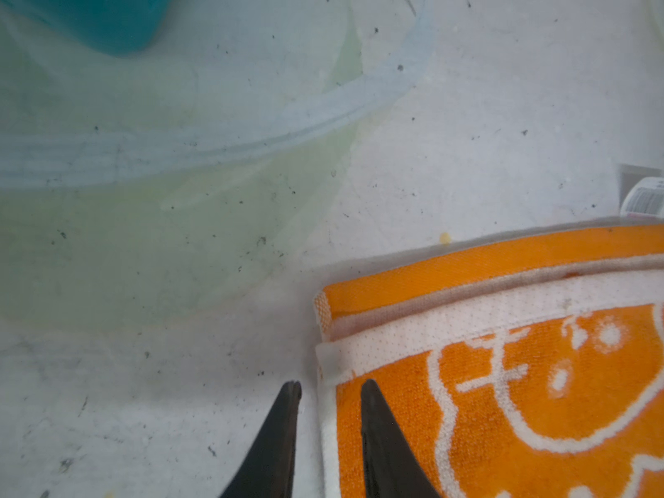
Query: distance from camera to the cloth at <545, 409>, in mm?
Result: 135 millimeters
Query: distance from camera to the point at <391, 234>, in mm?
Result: 129 millimeters
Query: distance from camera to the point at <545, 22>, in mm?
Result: 146 millimeters
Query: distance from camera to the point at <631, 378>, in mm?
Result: 144 millimeters
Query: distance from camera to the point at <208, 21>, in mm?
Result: 113 millimeters
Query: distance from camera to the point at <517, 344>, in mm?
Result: 132 millimeters
